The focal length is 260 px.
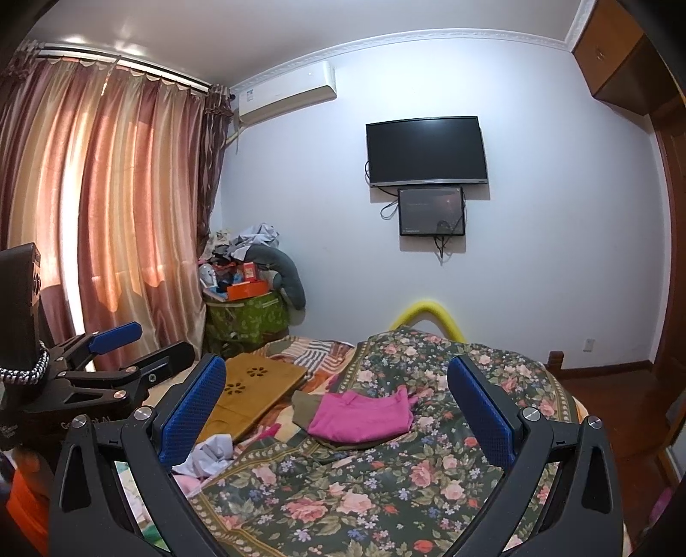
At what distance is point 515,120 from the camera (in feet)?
3.787

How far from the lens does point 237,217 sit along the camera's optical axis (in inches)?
83.33

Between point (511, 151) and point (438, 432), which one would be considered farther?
point (511, 151)

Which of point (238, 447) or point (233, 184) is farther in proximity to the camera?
point (233, 184)

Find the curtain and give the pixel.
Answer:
[106,214]

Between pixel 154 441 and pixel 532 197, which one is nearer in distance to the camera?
pixel 154 441

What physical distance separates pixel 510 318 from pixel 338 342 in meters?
1.113

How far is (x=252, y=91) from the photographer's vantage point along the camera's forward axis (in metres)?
1.714

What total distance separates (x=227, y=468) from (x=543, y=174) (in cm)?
199.5

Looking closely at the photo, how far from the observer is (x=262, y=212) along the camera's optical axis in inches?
79.09

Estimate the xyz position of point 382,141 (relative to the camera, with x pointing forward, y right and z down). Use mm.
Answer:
(1481, 295, -900)

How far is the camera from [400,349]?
2.873ft

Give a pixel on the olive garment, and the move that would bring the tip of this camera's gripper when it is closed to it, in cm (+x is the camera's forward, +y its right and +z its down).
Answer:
(307, 407), offset (54.3, -7.8, 30.3)

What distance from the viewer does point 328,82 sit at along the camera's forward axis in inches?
57.97

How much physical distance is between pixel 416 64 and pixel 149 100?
1.985 metres

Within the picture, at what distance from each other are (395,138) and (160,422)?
173.2 cm

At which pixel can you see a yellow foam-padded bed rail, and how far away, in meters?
[436, 310], 1.566 meters

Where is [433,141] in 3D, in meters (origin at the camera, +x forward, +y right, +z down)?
(1.358, 0.594, -0.861)

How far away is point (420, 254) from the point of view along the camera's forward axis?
1590 mm

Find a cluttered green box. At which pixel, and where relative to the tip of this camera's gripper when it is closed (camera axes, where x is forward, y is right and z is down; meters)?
(243, 316), offset (1.495, -0.587, 0.173)

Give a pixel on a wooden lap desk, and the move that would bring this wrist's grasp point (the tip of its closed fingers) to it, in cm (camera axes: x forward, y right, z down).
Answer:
[257, 385], offset (71.7, -27.1, 31.5)

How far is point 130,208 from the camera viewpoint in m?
1.296
